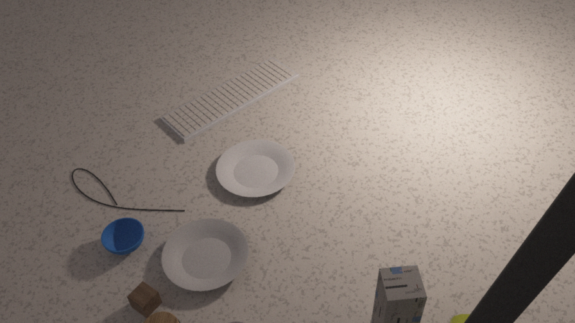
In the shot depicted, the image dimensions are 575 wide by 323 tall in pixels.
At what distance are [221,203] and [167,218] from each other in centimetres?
13.6

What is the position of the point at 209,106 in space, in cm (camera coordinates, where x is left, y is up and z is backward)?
(23.1, 16.2, -164.1)

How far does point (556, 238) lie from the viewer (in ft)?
2.199

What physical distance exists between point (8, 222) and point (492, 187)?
1218mm

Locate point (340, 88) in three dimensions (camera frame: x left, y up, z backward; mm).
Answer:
(-163, 226, -1704)

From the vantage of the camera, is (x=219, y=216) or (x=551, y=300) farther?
(x=219, y=216)

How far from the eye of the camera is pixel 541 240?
0.691 metres

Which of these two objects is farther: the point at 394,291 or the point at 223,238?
the point at 223,238

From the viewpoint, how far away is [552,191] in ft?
4.562

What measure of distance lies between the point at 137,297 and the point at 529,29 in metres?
1.539

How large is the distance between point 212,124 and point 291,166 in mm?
290

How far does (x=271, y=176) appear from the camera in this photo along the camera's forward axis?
1.453 m

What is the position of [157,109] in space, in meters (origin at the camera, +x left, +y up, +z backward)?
(0.390, 0.157, -1.664)

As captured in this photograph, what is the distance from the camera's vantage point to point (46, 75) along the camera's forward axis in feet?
5.912

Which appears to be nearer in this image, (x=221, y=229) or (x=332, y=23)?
(x=221, y=229)

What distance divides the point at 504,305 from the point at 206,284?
653mm

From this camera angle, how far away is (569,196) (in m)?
0.633

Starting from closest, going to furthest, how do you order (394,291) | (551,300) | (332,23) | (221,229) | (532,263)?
1. (532,263)
2. (394,291)
3. (551,300)
4. (221,229)
5. (332,23)

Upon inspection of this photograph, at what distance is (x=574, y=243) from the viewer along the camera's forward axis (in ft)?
2.177

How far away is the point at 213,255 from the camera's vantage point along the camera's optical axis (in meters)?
1.287

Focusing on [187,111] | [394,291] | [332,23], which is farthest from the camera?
[332,23]

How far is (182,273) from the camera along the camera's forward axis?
1251 millimetres

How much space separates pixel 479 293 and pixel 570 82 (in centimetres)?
84.0
